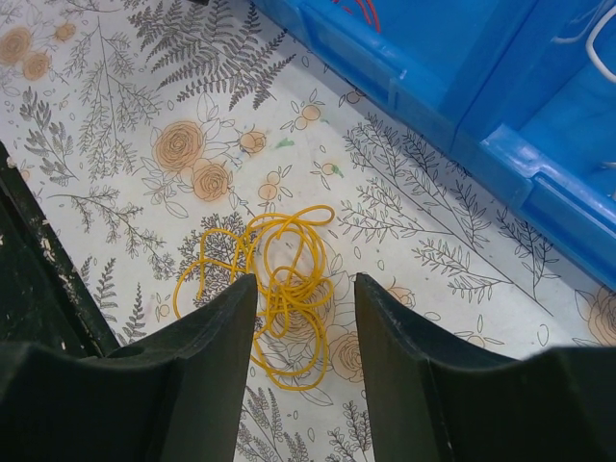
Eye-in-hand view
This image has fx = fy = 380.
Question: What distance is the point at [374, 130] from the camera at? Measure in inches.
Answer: Its depth is about 9.4 inches.

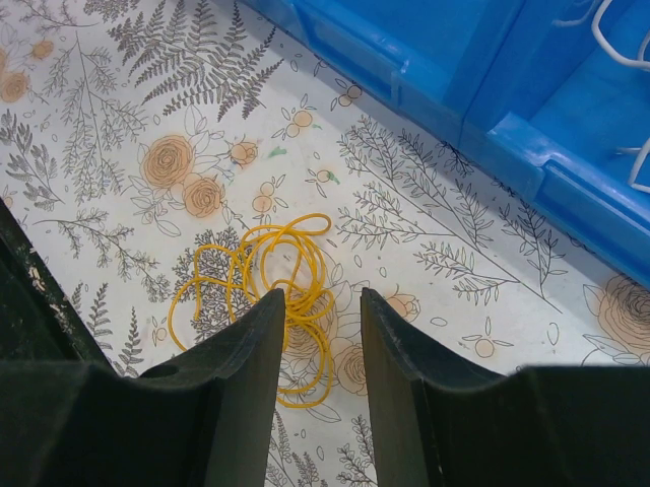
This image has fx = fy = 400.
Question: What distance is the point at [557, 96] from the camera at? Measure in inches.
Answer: Its depth is about 8.6 inches.

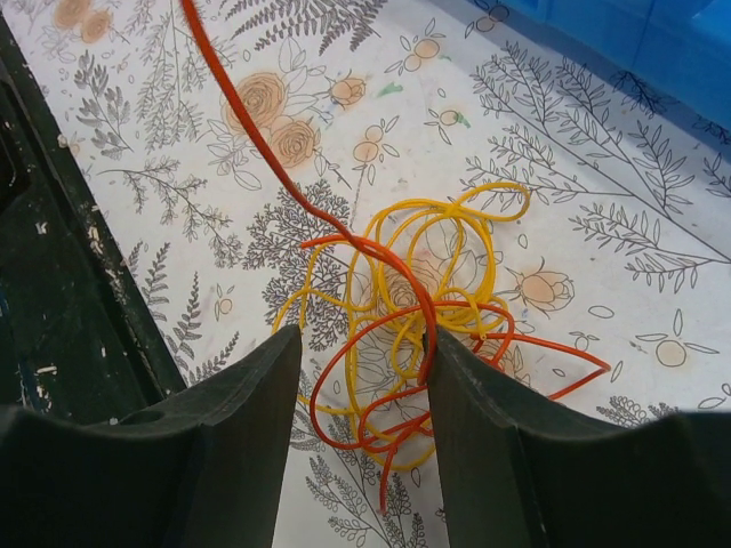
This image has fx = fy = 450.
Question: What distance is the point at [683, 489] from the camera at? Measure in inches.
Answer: Its depth is about 1.3 inches.

